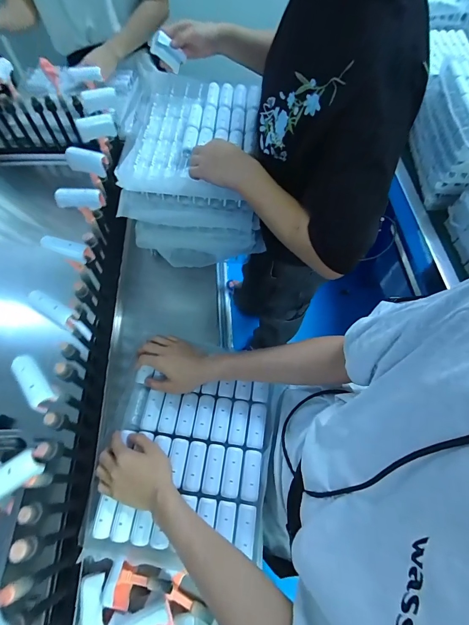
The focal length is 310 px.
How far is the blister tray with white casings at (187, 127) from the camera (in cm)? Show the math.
Opposite edges: (138, 131), (253, 145)
Real size: about 25.6 cm
Apparent size = sqrt((253 - 138)^2 + (145 - 131)^2) = 116 px
Depth = focal length * real size / apparent size = 310 * 25.6 / 116 = 68.4 cm
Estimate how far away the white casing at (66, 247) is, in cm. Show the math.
Opposite edges: (40, 240), (84, 254)
Real size: about 7.7 cm
Apparent size = sqrt((84 - 40)^2 + (254 - 240)^2) = 46 px
Depth = focal length * real size / apparent size = 310 * 7.7 / 46 = 51.9 cm
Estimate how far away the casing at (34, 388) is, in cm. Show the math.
Opposite edges: (14, 358), (48, 409)
Real size: about 8.1 cm
Apparent size = sqrt((48 - 14)^2 + (409 - 358)^2) = 61 px
Depth = focal length * real size / apparent size = 310 * 8.1 / 61 = 41.2 cm
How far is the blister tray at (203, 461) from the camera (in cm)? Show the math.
Opposite edges: (205, 384), (180, 571)
Real size: about 33.3 cm
Apparent size = sqrt((205 - 180)^2 + (571 - 384)^2) = 189 px
Depth = focal length * real size / apparent size = 310 * 33.3 / 189 = 54.6 cm
